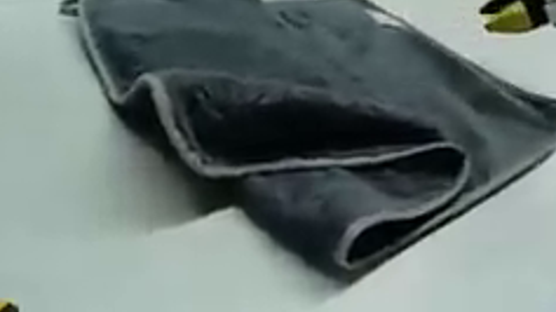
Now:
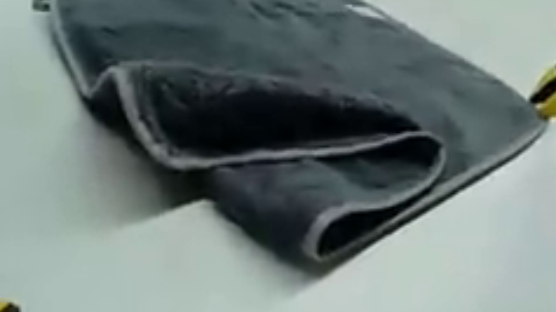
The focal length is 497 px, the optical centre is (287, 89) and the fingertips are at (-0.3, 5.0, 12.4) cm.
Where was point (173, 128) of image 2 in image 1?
[207, 137]
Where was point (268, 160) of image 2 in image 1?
[299, 169]
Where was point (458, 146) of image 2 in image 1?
[481, 157]
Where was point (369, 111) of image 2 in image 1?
[397, 122]
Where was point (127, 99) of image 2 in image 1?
[163, 107]
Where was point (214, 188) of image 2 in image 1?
[244, 196]
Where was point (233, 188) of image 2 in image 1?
[263, 197]
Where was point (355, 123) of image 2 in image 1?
[383, 133]
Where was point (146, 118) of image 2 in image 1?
[181, 126]
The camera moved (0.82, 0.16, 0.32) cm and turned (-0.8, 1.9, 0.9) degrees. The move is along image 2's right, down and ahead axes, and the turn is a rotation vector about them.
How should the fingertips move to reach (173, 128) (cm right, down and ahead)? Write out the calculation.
Match in image 1: (207, 137)
Lens distortion: too large to triangulate
Depth ≈ 24.5 cm
Right of the camera = (x − centre x) × depth / focal length = (173 − 287) × 24.5 / 497 = -5.6 cm
Down from the camera = (y − centre y) × depth / focal length = (128 − 89) × 24.5 / 497 = 1.9 cm
Offset = (right, down, depth) − fingertips = (-5.6, 1.9, 24.5) − (-0.3, 5.0, 12.4) = (-5.3, -3.1, 12.1) cm
Between the fingers? no
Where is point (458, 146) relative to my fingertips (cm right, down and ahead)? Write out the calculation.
Match in image 1: (481, 157)
Lens distortion: too large to triangulate
Depth ≈ 35.3 cm
Right of the camera ≈ 12.8 cm
Down from the camera ≈ 4.2 cm
Offset = (right, down, depth) − fingertips = (12.8, 4.2, 35.3) − (-0.3, 5.0, 12.4) = (13.1, -0.8, 22.9) cm
Between the fingers? no
